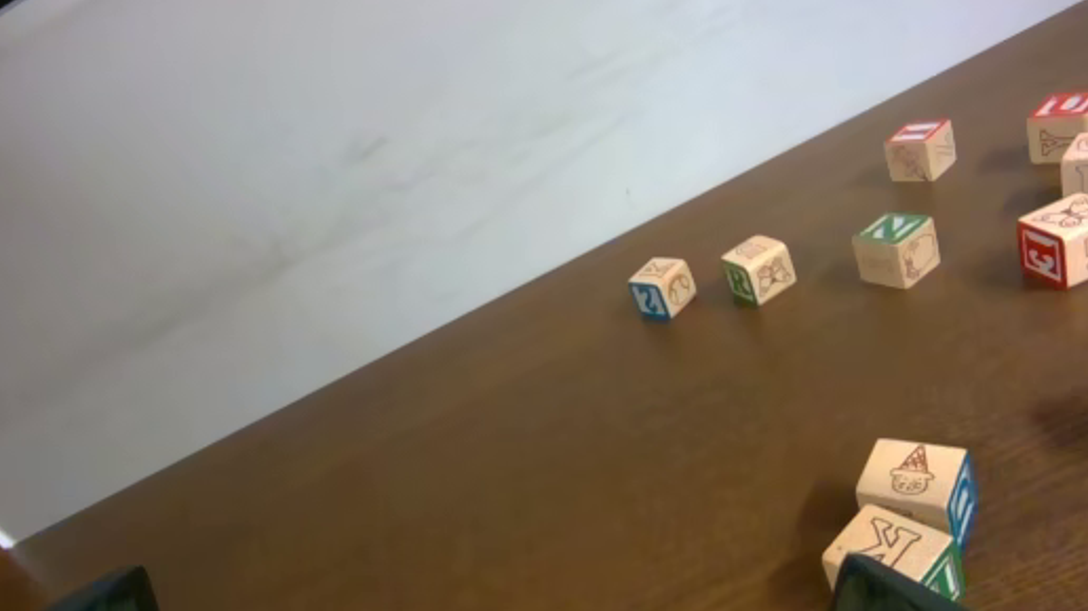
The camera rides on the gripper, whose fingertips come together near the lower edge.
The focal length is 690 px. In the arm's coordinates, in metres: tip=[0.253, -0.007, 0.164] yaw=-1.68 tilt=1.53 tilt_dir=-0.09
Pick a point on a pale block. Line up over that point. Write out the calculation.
Pale block: pixel (1076, 237)
Going straight down, the gripper lands: below the image
Gap right in the image ~ 0.230 m
Gap up in the image ~ 0.235 m
Image right, in the arm's axes = (cos(yaw), sin(yaw)) = (cos(-1.68), sin(-1.68)) = (-0.109, -0.994)
Image up, in the arm's axes = (-sin(yaw), cos(yaw)) = (0.994, -0.109)
Move = gap right * image right + gap up * image up = 0.230 * (-0.109, -0.994) + 0.235 * (0.994, -0.109) = (0.209, -0.254) m
Goal = tip + move = (0.253, -0.007) + (0.209, -0.254) = (0.462, -0.261) m
Length of the move = sqrt(0.209**2 + (-0.254)**2) = 0.329 m
Lined up already (within 0.02 m)? 0.329 >= 0.02, so no
